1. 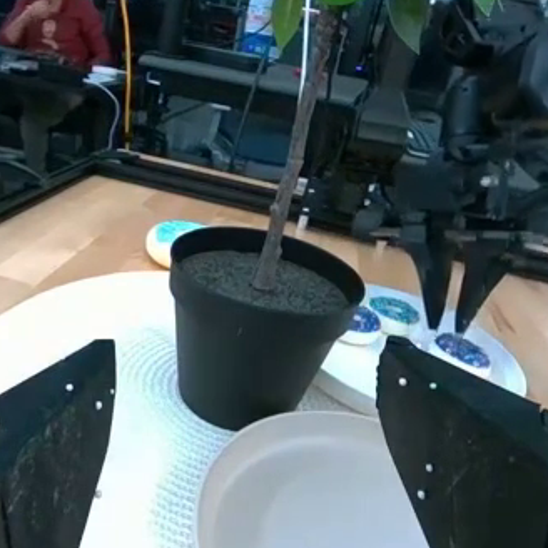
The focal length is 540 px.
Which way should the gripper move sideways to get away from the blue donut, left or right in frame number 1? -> left
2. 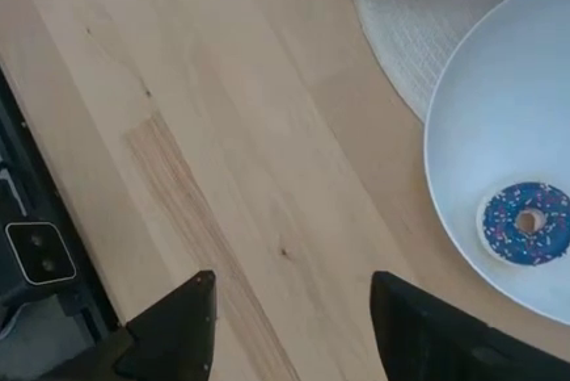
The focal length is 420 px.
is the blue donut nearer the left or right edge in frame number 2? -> right
